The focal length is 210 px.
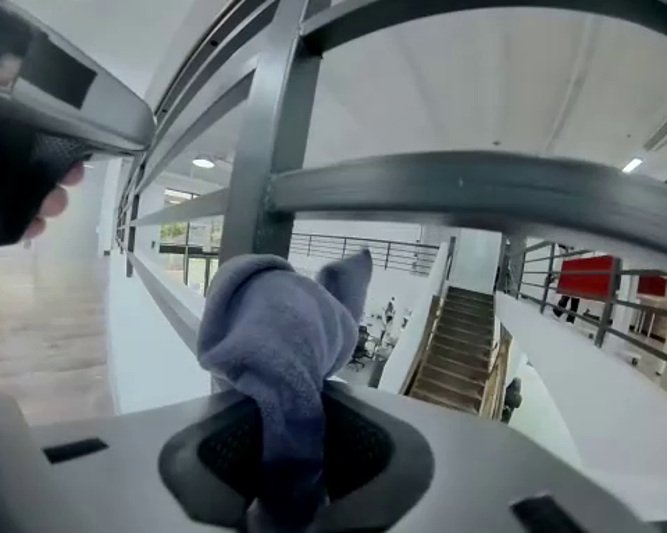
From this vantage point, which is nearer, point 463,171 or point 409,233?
point 463,171

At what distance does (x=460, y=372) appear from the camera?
3.477 metres

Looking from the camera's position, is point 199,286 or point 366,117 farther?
point 199,286

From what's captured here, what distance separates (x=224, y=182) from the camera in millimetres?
6221

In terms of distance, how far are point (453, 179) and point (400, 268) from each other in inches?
258.13

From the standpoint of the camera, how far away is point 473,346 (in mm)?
3852

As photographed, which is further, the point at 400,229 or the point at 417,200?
the point at 400,229

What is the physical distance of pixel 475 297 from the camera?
4.892m

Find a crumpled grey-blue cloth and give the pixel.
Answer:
(277,332)

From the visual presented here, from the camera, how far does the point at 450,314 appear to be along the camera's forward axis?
4.650 meters

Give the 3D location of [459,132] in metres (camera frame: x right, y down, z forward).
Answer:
(3.129, -3.217, 4.416)

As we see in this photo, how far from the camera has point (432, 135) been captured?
4804 millimetres

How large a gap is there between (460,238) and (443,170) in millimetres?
8155

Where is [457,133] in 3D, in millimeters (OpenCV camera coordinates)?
(3130, -3222, 4488)

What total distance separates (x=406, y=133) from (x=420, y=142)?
0.526 metres

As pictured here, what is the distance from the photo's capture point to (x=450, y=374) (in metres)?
3.505

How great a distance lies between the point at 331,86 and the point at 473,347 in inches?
232.43

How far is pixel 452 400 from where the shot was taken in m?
3.088
